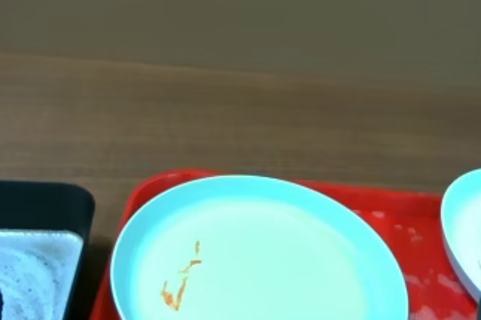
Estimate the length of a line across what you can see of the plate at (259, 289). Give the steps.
Real size ≈ 17.9 cm
Opposite edges: (112, 283), (404, 283)
Apparent size = 404 − 112 = 292 px
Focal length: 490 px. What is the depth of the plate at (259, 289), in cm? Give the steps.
Distance from the camera = focal length × real size ÷ apparent size = 490 × 17.9 ÷ 292 = 30.0 cm
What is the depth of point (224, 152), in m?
0.451
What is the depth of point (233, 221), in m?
0.361
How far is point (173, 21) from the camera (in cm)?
57.6
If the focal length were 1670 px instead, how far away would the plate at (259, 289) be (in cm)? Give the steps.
Distance from the camera = focal length × real size ÷ apparent size = 1670 × 17.9 ÷ 292 = 102.4 cm
